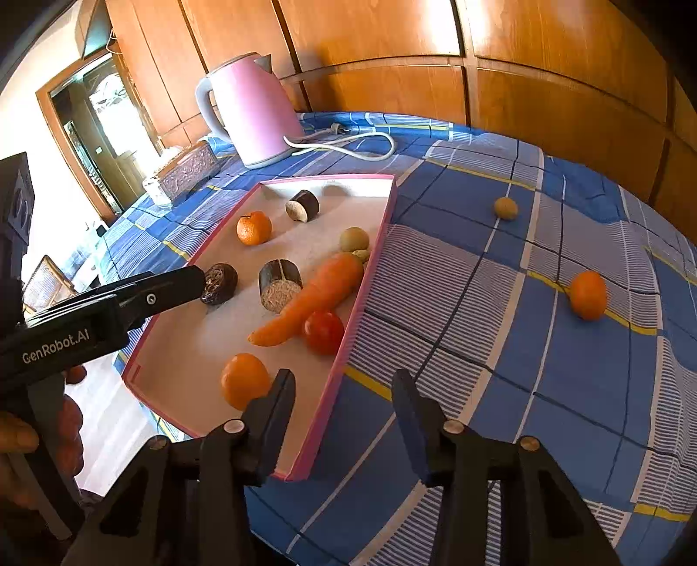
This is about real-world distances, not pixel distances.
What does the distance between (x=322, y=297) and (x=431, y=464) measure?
14.5 cm

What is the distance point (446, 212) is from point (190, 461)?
0.297 m

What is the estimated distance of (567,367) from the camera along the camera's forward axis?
0.139m

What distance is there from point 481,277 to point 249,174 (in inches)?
18.06

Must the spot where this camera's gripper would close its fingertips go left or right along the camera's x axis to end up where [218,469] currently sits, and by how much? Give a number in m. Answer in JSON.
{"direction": "left", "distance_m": 0.034}

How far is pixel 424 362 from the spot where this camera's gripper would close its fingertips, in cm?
6.7

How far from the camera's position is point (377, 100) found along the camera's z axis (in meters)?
0.426

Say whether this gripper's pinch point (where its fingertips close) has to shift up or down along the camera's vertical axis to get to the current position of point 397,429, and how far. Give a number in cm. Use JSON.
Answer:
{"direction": "down", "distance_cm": 3.9}

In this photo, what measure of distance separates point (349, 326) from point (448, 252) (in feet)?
0.419

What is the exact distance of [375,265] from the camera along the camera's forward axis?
8.56 inches

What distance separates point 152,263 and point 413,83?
1.820 ft

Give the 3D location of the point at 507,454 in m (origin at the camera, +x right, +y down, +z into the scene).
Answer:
(0.052, 0.048, 0.063)

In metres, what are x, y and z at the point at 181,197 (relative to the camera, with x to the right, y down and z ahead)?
(-0.368, -0.243, 0.497)

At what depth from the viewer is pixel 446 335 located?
0.179 m

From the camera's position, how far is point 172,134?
91.9 cm

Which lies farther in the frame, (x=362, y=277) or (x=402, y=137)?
(x=402, y=137)

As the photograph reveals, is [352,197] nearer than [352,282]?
No

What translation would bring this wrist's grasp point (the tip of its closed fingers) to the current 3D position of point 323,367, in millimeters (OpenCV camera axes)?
(-15, 7, 52)

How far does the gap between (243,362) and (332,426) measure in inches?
2.75

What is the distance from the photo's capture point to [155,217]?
506 mm

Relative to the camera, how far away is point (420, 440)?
0.073 meters

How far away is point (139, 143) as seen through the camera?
209.8 cm

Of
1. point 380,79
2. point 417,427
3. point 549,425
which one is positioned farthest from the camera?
point 380,79

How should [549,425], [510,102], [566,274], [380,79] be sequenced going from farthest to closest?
1. [380,79]
2. [510,102]
3. [566,274]
4. [549,425]

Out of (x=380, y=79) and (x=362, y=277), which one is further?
(x=380, y=79)

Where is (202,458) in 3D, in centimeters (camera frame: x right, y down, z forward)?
(-3.9, 4.3, 5.8)

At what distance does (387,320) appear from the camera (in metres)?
0.196
